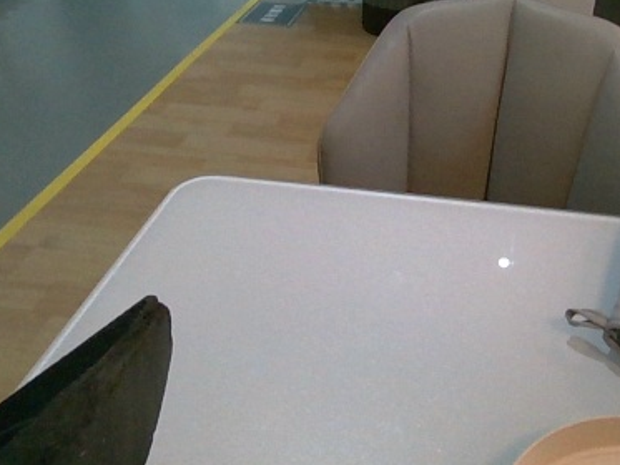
> How far from the camera would you say point (120, 279) is in mm? Use a full sentence.
Along the camera's viewing axis, point (120, 279) is 674 millimetres out.
> distance camera point (609, 145)
Measure in mm. Use a full sentence.
Relative to the camera, point (609, 145) sits at a depth of 806 millimetres.
> Measure the desk located at (348, 327) to point (589, 238), straight line. Measure in mm. Use a full sentence.
From the desk located at (348, 327) to point (589, 238) it is 301 millimetres.
> Guess how far the desk located at (348, 327) is from the lens. Measure in mm. Use a full sentence.
Along the camera's viewing axis, the desk located at (348, 327) is 606 millimetres out.
